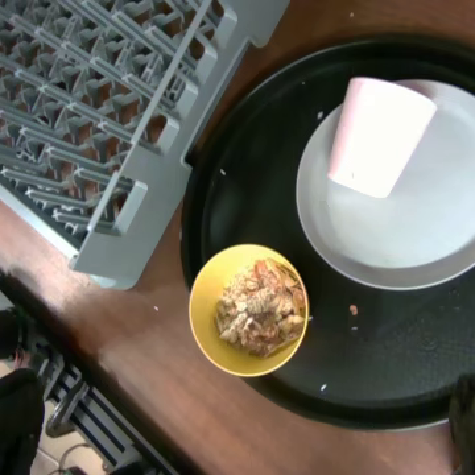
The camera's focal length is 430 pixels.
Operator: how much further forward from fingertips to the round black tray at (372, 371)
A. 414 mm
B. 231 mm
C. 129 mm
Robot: B.
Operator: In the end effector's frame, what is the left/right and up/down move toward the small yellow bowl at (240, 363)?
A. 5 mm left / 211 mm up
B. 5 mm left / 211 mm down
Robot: B.
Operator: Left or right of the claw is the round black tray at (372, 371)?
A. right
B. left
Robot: A.
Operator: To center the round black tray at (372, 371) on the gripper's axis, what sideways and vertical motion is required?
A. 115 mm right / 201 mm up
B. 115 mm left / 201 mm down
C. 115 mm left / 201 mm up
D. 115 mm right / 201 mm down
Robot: D.
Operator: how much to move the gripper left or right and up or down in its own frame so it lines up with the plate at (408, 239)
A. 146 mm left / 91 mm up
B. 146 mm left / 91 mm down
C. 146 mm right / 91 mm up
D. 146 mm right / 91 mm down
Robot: D.
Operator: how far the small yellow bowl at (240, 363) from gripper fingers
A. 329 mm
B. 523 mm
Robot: A.
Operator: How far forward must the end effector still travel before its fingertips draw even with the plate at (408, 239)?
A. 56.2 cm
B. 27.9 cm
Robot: B.
